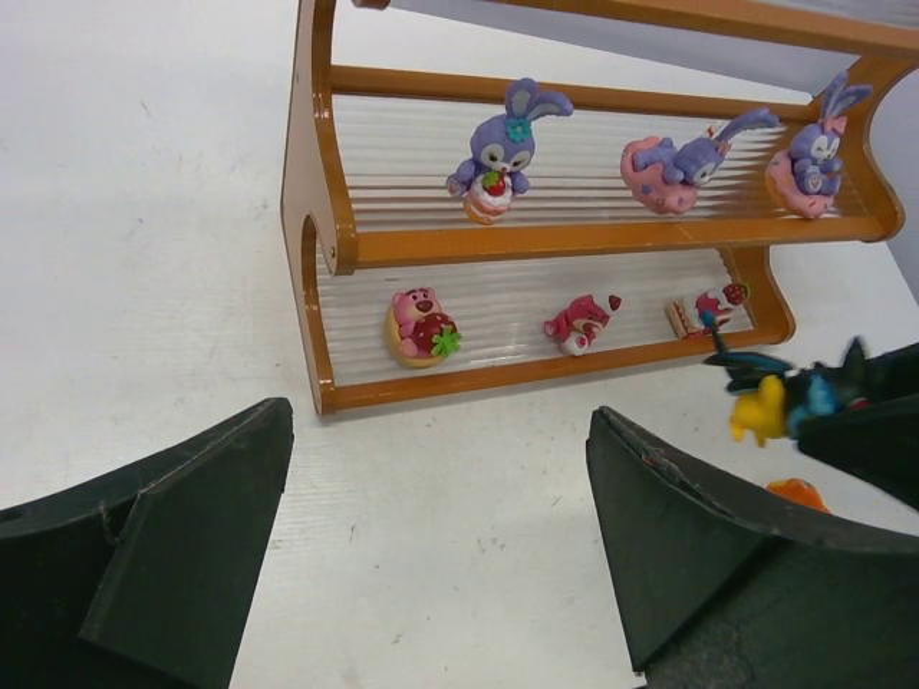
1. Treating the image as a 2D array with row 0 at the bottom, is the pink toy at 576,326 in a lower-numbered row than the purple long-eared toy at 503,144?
yes
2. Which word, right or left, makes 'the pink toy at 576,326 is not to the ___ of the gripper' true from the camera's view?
left
